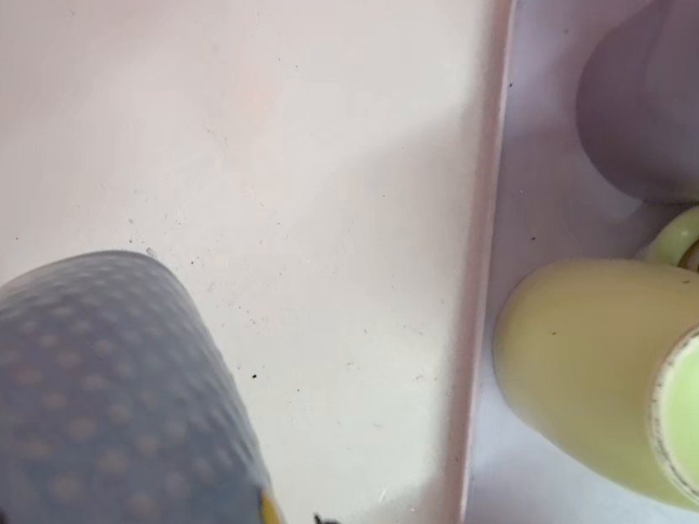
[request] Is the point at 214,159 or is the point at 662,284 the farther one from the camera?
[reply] The point at 214,159.
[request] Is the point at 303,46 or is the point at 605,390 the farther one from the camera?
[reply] The point at 303,46.
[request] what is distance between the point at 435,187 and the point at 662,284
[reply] 4.2 inches.
